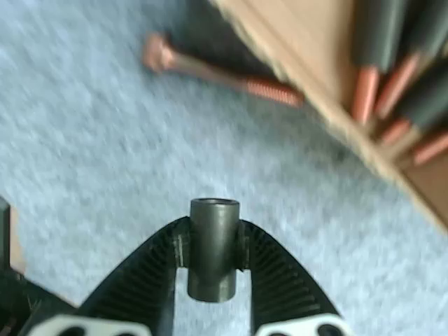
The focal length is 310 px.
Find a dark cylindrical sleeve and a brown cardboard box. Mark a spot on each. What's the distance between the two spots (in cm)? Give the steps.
Dark cylindrical sleeve: at (379, 17), depth ≈ 11.9 cm
Brown cardboard box: at (301, 36), depth ≈ 13.6 cm
Offset across the image ≈ 2.6 cm
Depth offset = 13.6 - 11.9 = 1.7 cm
Total distance = √(offset across the image² + depth offset²) = √(2.6² + 1.7²) = 3.1 cm
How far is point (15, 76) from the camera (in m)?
0.15
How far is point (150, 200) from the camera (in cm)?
18.4
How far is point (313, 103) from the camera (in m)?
0.10
